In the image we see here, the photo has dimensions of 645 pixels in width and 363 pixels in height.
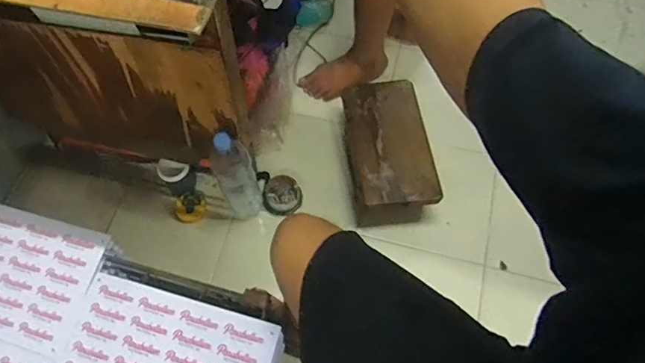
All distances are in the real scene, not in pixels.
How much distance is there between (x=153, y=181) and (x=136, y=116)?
0.250 metres

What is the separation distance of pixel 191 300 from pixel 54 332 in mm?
227

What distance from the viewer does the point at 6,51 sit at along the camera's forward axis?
0.885 meters

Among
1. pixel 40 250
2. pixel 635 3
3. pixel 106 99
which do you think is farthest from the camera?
pixel 635 3

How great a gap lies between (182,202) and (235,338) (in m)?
0.542

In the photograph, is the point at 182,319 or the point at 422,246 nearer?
the point at 182,319

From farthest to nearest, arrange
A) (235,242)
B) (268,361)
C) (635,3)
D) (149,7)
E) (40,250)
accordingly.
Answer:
(635,3) → (235,242) → (40,250) → (268,361) → (149,7)

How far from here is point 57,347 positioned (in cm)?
72.0

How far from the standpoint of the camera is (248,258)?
1.152 metres

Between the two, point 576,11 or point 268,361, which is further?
point 576,11

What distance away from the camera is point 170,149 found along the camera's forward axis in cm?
109.4

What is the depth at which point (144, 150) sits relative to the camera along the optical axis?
1097 millimetres

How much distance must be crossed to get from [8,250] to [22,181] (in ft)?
1.559

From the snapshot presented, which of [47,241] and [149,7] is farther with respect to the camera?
[47,241]

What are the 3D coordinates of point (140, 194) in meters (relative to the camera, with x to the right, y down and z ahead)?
(-0.464, 0.034, 1.191)

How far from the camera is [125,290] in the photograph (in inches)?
30.17

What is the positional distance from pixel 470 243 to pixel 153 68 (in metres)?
0.806

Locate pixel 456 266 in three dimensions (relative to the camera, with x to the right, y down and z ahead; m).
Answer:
(0.304, 0.198, 1.178)

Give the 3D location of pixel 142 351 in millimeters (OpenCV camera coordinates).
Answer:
(-280, 264, 723)

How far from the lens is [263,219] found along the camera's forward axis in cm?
122.7

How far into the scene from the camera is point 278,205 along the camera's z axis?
1.205 metres

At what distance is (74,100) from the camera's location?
38.90 inches

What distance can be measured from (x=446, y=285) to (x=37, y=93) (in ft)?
3.313
